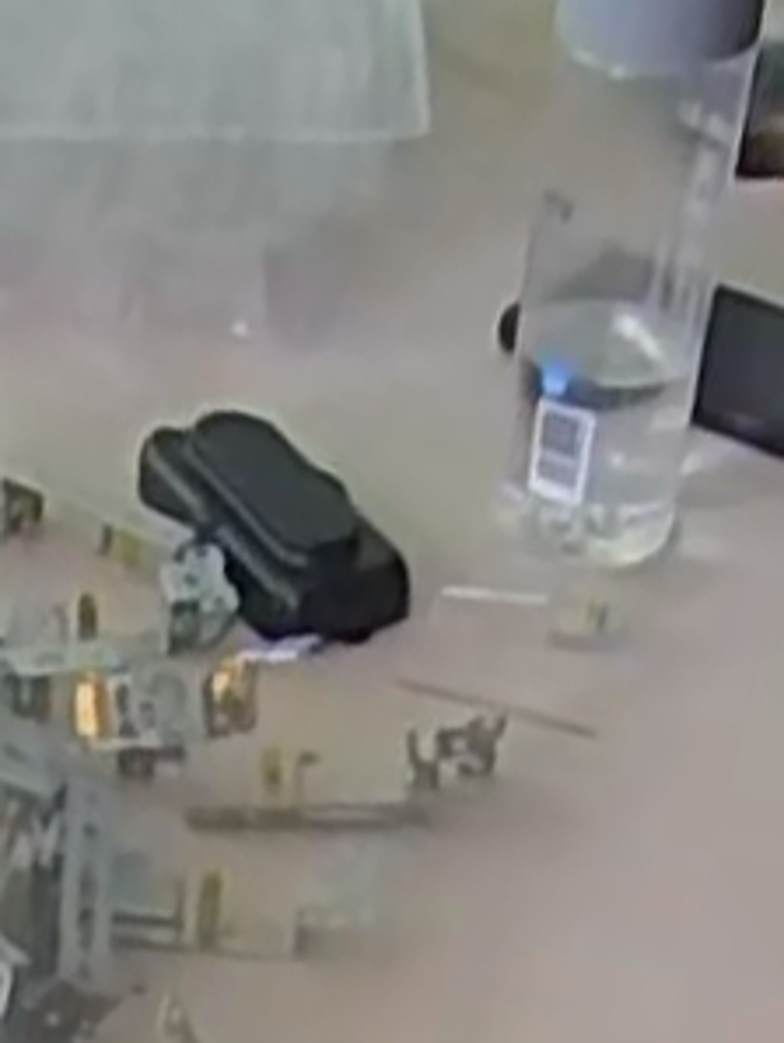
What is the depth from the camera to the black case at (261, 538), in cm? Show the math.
Edges: (172, 424), (359, 642)
True size across the view ≈ 9.0 cm
Size in pixels = √((359 - 172)² + (642 - 424)²) = 287 px
Focal length ≈ 2340 px
Distance = focal length · true size / size in pixels = 2340 · 9.0 / 287 = 73.4 cm
